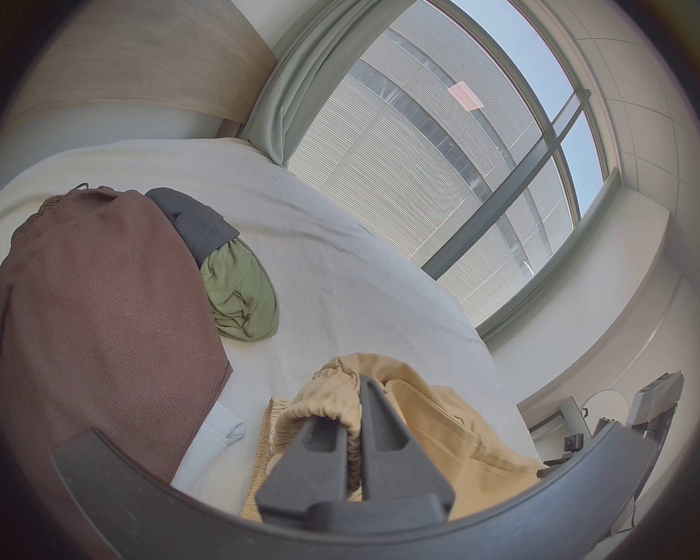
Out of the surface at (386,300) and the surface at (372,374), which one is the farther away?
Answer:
The surface at (386,300).
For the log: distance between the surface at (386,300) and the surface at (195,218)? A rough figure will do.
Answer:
465 mm.
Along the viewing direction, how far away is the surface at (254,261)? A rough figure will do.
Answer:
256 mm.
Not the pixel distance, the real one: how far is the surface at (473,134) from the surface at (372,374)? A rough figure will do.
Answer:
1554 mm.
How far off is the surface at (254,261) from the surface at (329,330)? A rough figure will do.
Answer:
158 mm.
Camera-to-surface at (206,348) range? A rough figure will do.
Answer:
144 mm.
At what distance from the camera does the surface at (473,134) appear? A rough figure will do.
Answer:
925 mm.
